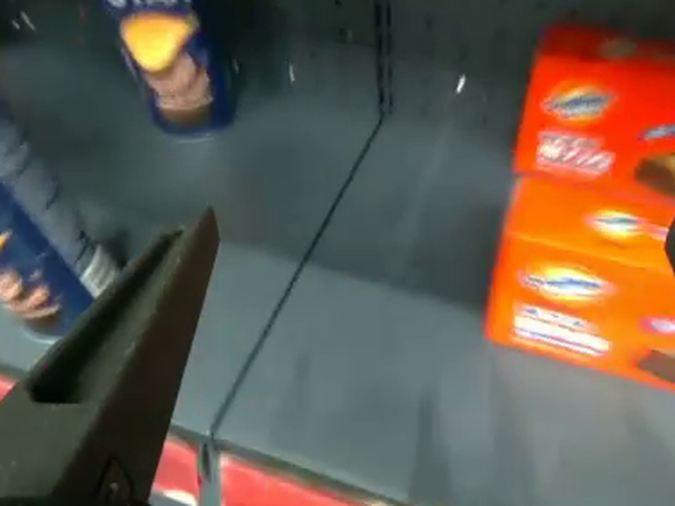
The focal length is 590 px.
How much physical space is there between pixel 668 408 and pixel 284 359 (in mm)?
217

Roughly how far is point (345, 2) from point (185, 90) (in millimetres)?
132

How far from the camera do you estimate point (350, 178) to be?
0.426 metres

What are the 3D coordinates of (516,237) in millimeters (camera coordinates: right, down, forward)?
(86, -7, 273)

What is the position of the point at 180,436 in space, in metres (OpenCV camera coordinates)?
(-0.084, 0.100, 0.331)

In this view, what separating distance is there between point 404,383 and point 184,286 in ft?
0.795

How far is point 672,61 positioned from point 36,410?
1.246 feet

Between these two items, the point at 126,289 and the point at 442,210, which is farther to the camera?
the point at 442,210

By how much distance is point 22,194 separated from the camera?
11.50 inches

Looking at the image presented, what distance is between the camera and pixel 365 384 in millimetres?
332

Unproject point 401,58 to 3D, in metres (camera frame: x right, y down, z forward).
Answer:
(0.048, -0.144, 0.427)

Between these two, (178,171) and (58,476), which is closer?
(58,476)

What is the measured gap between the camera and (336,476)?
30.3cm

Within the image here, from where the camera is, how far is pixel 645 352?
29.6 cm

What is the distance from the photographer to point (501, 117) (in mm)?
435

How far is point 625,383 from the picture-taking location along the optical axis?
31.5 cm

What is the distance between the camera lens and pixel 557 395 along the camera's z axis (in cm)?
31.6

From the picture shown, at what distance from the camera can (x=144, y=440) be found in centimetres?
8.9

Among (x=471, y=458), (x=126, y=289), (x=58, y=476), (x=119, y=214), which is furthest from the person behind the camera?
(x=119, y=214)

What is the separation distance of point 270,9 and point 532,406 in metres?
0.329

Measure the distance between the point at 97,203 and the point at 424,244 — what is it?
0.766ft

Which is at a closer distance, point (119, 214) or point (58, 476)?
point (58, 476)

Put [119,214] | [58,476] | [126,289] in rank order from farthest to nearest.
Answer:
[119,214], [126,289], [58,476]
